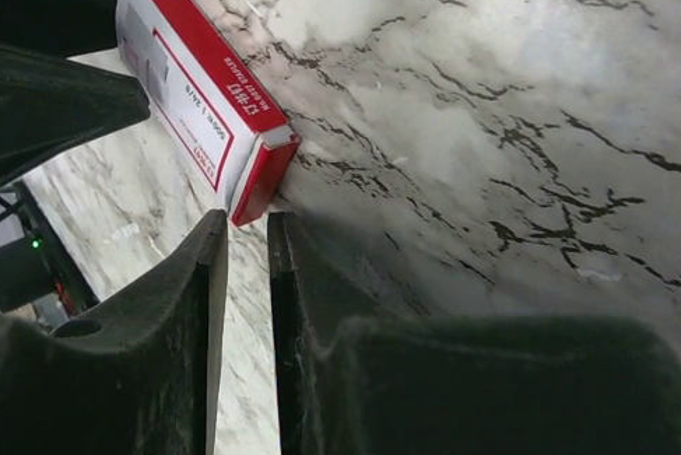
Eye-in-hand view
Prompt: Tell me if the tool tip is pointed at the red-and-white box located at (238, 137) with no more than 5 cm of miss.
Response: Yes

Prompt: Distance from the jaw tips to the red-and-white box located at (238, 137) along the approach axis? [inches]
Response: I'd say 0.3 in.

